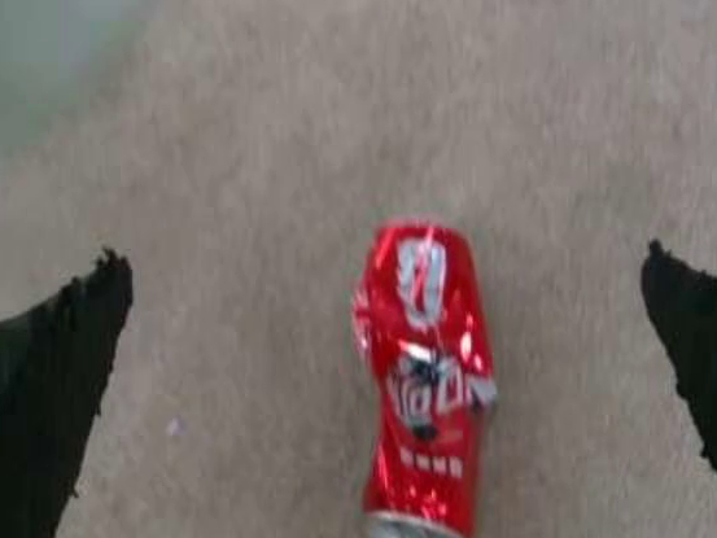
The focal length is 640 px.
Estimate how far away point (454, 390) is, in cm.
31.5
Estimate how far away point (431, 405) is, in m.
0.31
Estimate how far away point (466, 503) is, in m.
0.29
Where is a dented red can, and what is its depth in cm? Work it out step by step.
Position in the image: (422, 390)
Endpoints: (380, 392), (495, 386)
Span in pixels = sqrt((495 - 380)^2 + (392 - 386)^2) = 115 px
True span ≈ 6.1 cm
Distance from the camera = focal length * true span / span in pixels = 640 * 6.1 / 115 = 33.9 cm
